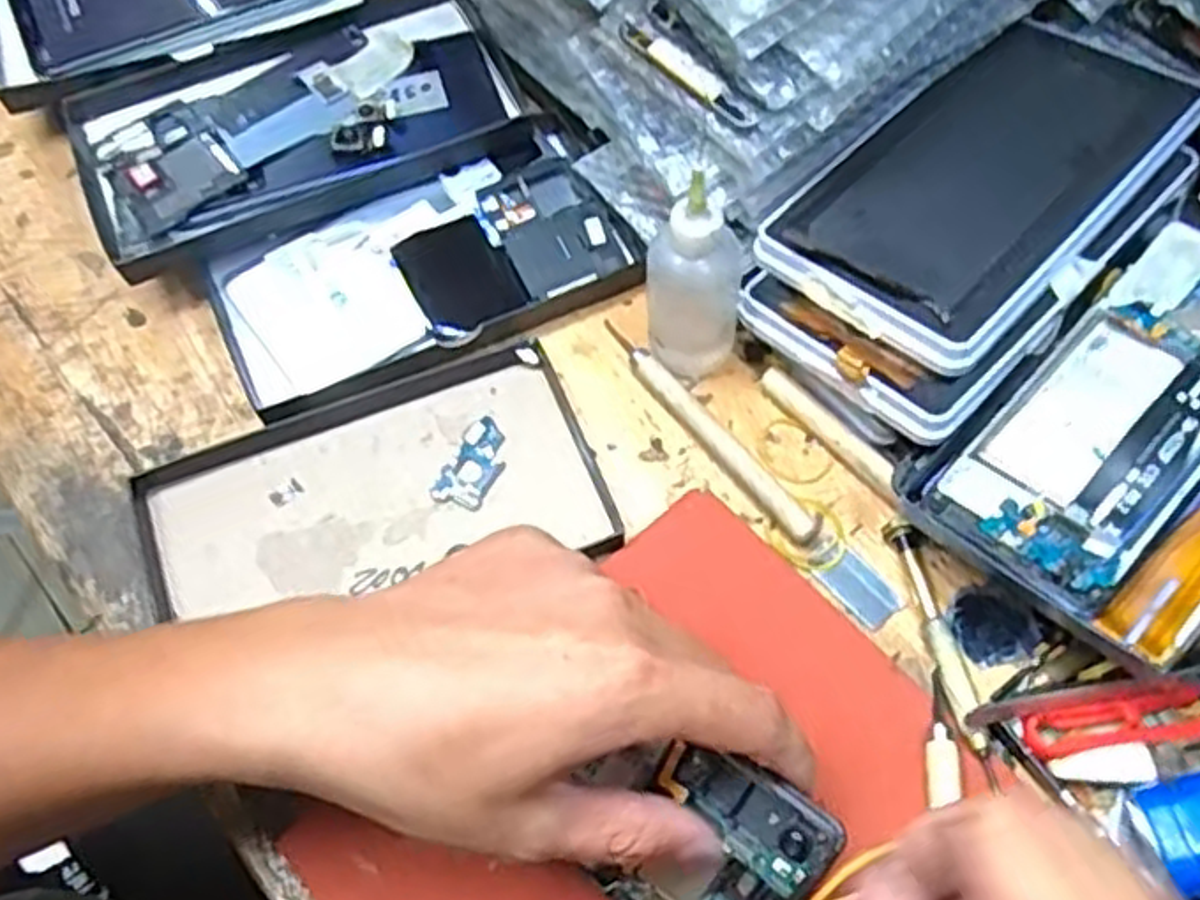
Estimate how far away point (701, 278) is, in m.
0.38
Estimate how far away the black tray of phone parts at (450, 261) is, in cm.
44.5
